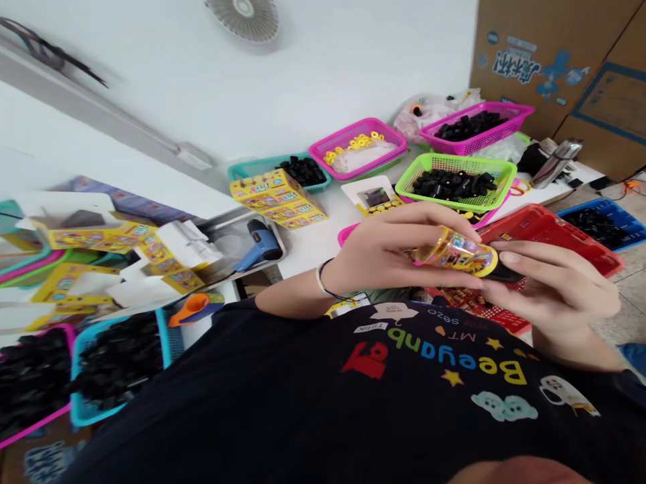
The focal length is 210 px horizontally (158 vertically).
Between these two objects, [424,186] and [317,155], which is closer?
[424,186]

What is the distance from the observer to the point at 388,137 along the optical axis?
2.847 ft

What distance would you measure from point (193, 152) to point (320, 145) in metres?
0.43

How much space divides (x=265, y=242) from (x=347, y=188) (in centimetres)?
40.9

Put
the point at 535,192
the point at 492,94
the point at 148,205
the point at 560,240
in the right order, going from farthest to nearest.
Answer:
the point at 148,205
the point at 492,94
the point at 535,192
the point at 560,240

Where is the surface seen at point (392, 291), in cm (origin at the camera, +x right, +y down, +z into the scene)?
(37.4, 37.6, 117.0)

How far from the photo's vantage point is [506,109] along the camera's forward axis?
611 mm

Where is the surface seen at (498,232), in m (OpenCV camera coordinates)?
(0.784, -0.063, 0.785)

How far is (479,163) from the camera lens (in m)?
0.61

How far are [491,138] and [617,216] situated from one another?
107.7 cm

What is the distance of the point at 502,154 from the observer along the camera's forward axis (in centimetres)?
59.6

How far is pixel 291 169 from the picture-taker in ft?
3.45

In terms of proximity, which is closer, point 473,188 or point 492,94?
point 473,188

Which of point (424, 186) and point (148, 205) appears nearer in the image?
point (424, 186)

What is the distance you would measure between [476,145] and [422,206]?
0.74 meters

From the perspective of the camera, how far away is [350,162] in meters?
0.90

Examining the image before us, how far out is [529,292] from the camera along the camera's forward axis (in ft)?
0.39

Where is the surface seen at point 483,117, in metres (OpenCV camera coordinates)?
(0.567, -0.623, 0.641)

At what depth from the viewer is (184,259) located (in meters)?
1.09

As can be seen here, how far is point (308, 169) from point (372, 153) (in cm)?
28.9

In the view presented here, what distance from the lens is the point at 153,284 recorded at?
1.09 metres

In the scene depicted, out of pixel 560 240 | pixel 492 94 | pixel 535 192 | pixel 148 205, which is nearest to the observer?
pixel 560 240

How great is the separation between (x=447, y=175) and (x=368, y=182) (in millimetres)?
295
